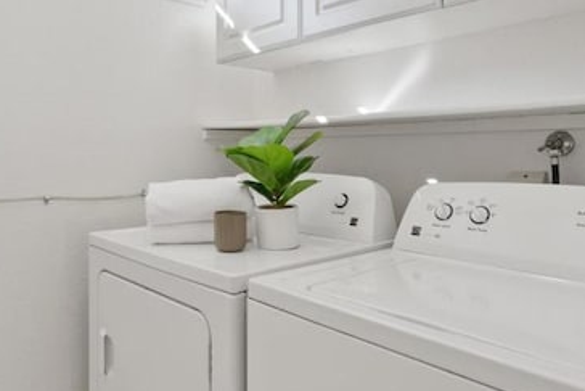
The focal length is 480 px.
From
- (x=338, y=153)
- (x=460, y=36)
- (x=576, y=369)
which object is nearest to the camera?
(x=576, y=369)

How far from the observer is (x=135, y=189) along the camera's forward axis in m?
1.87

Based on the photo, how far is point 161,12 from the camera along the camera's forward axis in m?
1.90

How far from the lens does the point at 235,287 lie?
1036mm

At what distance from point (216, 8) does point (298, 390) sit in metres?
1.61

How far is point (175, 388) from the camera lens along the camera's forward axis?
1.17 meters

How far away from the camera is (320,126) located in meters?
1.90

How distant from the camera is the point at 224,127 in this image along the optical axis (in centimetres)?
205

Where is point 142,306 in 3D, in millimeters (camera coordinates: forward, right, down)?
(1288, -407, 295)

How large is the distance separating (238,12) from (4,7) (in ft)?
2.71

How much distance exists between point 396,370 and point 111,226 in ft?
4.41

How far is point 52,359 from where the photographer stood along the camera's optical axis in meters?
1.68

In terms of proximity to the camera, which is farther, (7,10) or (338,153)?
(338,153)

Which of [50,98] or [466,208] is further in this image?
[50,98]

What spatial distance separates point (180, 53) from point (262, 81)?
17.8 inches

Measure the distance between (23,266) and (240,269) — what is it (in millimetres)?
939

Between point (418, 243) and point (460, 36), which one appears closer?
point (418, 243)

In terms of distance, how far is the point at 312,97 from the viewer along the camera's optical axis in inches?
81.2

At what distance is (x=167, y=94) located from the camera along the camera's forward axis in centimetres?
196

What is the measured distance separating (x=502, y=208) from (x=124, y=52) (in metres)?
1.41

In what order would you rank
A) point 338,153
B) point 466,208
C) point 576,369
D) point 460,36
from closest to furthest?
point 576,369 → point 466,208 → point 460,36 → point 338,153

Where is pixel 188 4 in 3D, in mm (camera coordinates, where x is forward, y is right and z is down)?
(1993, -452, -832)

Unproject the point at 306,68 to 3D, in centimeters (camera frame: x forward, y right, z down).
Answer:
(207, 5, -55)
